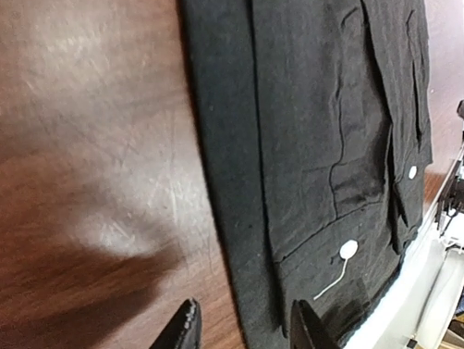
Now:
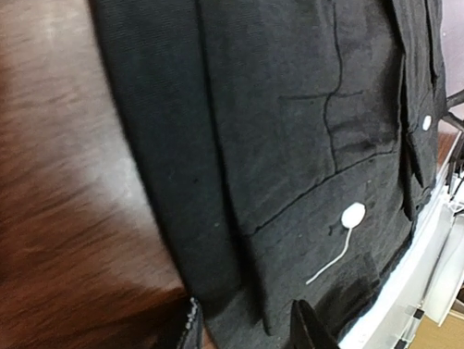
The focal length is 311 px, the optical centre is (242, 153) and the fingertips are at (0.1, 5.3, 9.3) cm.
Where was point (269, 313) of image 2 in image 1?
[287, 320]
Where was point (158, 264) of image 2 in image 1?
[219, 281]
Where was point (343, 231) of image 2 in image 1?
[341, 261]
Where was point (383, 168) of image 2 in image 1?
[371, 214]
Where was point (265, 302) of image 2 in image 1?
[285, 311]
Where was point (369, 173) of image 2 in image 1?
[360, 218]
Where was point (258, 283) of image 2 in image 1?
[281, 297]
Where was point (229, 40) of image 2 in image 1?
[275, 140]
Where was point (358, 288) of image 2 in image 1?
[352, 307]
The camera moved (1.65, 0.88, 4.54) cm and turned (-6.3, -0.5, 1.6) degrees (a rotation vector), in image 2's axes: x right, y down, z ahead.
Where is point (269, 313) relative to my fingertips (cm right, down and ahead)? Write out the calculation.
In image 1: (287, 320)
Lens distortion: too large to triangulate
Depth ≈ 10.9 cm
Right of the camera ≈ 1.0 cm
Down from the camera ≈ 6.2 cm
From the fingertips = (right, down, depth) - fingertips = (1.0, 6.2, 10.9) - (0.1, 5.3, 9.3) = (0.9, 0.9, 1.6) cm
Between the fingers? maybe
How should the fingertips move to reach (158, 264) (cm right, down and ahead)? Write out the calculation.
In image 1: (219, 281)
Lens distortion: large, but it mostly cancels out here
Corrected for the turn = (219, 281) rotated by (6.3, 0.5, -1.6) degrees = (226, 243)
Disparity in x = 226 - 158 = 68 px
Pixels from centre = 226 - 242 = -16 px
Depth = (focal length * move right - pixels from centre * move ahead) / disparity = (311 * 1.65 - (-16) * 4.54) / 68 = (513.15 - (-72.64)) / 68 = 585.79 / 68 = 8.6 cm
Right of the camera ≈ -2.5 cm
Down from the camera ≈ 3.3 cm
From the fingertips = (right, down, depth) - fingertips = (-2.5, 3.3, 8.6) - (0.1, 5.3, 9.3) = (-2.6, -2.0, -0.7) cm
Between the fingers? no
